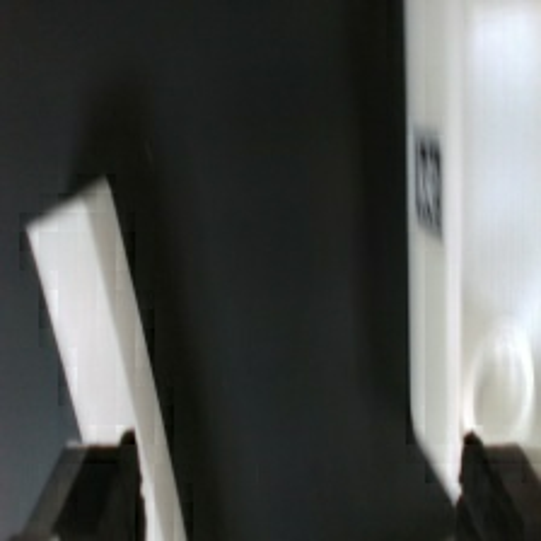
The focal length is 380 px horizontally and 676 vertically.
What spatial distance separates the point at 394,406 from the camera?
7.93 inches

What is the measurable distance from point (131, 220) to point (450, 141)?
138 millimetres

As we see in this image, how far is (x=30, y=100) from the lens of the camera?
158 mm

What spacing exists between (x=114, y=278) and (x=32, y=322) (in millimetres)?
51

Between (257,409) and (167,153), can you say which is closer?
(167,153)

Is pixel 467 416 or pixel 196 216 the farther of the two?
pixel 467 416

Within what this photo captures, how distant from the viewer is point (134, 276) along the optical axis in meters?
0.174

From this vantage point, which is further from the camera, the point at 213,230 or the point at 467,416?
the point at 467,416

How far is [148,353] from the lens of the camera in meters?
0.179

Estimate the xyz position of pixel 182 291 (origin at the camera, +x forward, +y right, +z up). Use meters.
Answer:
(0.178, -0.043, -0.007)

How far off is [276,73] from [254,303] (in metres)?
0.061

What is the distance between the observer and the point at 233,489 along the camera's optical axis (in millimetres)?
197

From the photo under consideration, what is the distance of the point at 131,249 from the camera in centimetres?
17.2

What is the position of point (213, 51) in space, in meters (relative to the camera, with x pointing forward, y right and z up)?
(0.164, -0.026, 0.052)

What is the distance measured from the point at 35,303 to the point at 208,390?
0.080 metres

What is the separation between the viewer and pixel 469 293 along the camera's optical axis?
0.194 metres

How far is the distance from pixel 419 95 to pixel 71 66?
148 mm

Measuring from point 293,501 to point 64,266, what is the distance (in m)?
0.128

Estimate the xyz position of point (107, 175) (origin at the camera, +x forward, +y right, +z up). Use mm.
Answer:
(166, -72, 22)

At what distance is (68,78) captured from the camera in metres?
0.159

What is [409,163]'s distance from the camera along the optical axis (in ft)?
0.591
